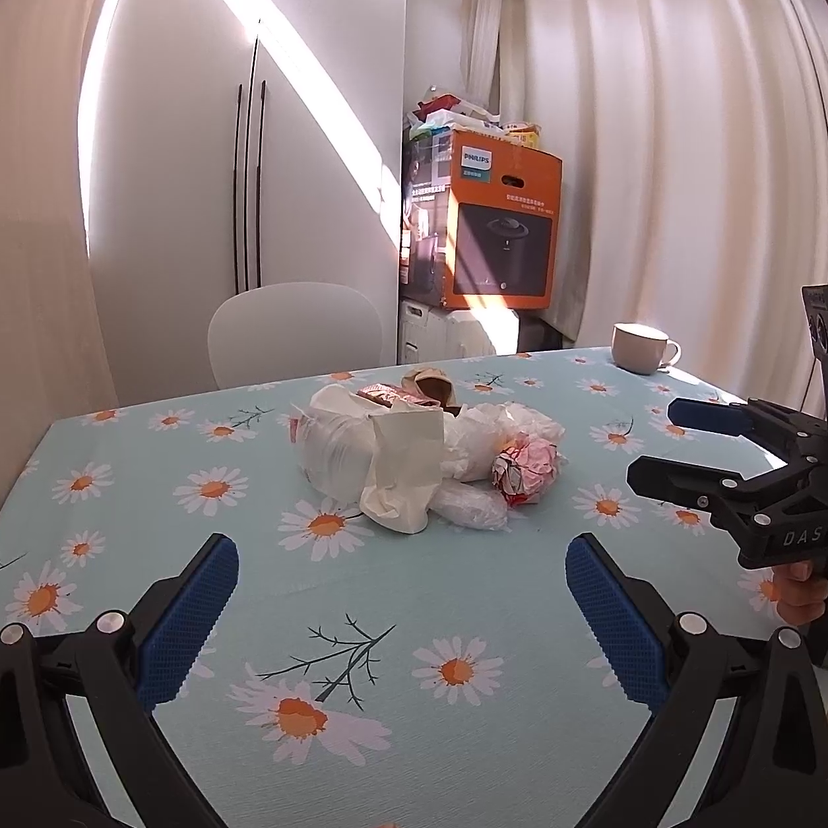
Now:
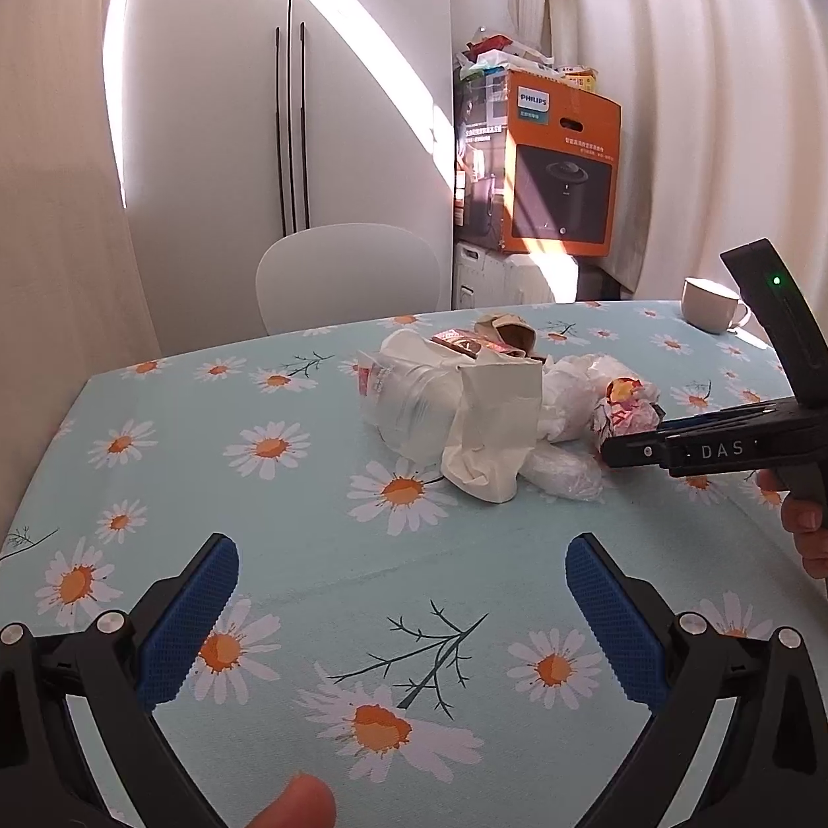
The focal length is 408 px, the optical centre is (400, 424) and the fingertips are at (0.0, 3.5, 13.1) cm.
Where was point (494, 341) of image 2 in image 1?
[412, 393]
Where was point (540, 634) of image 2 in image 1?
[443, 641]
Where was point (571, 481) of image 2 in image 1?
[475, 513]
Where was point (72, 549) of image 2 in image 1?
[38, 571]
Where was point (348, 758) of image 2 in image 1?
[272, 743]
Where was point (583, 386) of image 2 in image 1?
[488, 430]
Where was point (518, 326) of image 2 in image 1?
[437, 379]
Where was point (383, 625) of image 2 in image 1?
[304, 633]
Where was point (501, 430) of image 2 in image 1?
[411, 470]
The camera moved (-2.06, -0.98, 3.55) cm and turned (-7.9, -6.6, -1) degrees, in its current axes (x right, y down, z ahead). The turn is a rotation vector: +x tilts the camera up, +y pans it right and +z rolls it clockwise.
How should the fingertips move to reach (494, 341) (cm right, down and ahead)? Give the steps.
Same point in image 1: (412, 393)
Lens distortion: too large to triangulate
Estimated depth ≈ 29.7 cm
Right of the camera ≈ 7.1 cm
Down from the camera ≈ -6.2 cm
From the fingertips = (right, down, depth) − fingertips = (7.1, -6.2, 29.7) − (0.0, 3.5, 13.1) = (7.1, -9.7, 16.6) cm
If I closed now, would that point be between the fingertips? no
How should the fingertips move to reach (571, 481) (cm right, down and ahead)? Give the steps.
Same point in image 1: (475, 513)
Lens distortion: too large to triangulate
Estimated depth ≈ 21.8 cm
Right of the camera ≈ 9.8 cm
Down from the camera ≈ 3.3 cm
From the fingertips = (right, down, depth) − fingertips = (9.8, 3.3, 21.8) − (0.0, 3.5, 13.1) = (9.8, -0.2, 8.7) cm
If I closed now, would that point be between the fingertips? no
